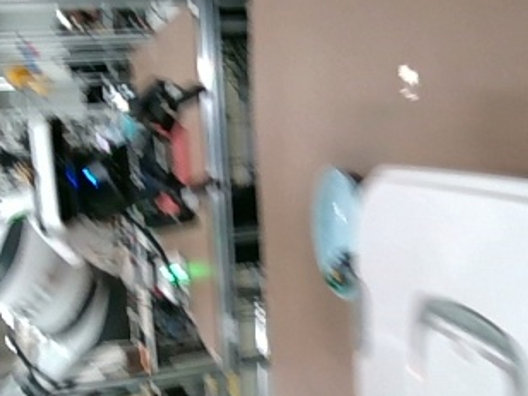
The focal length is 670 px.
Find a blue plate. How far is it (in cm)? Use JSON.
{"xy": [338, 189], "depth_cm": 93.0}
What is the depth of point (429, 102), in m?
0.697
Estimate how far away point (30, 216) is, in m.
0.590
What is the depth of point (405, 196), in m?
0.435
